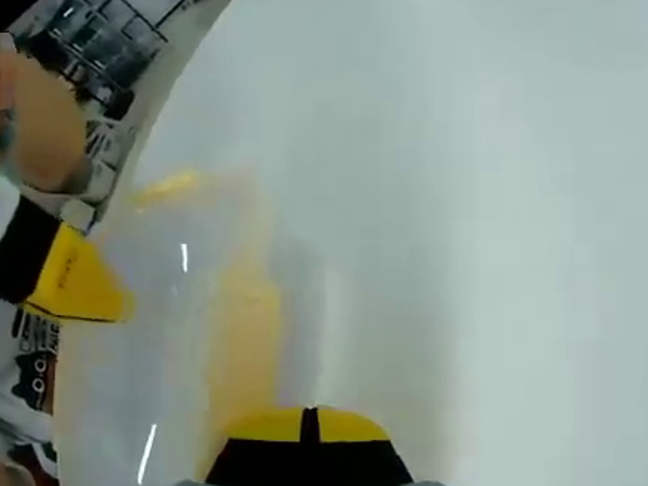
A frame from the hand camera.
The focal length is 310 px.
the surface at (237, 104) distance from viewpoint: 28.4 cm
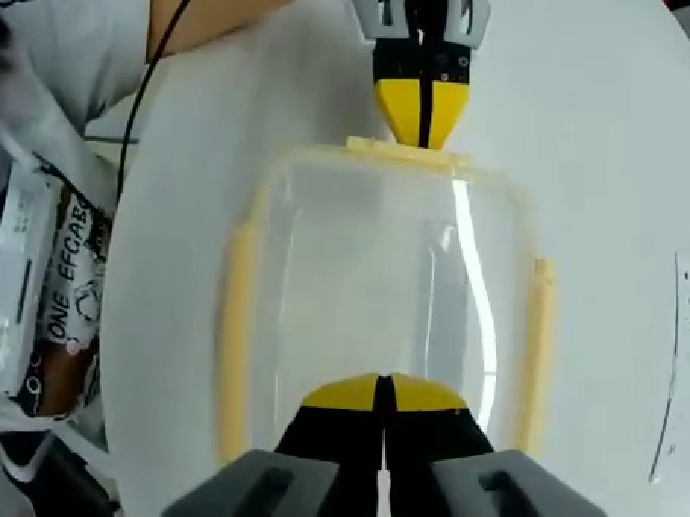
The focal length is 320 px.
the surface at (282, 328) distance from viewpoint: 19.9 cm
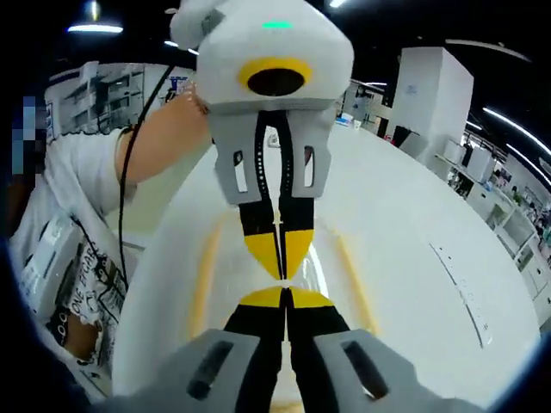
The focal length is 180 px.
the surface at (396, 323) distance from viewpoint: 17.6 cm
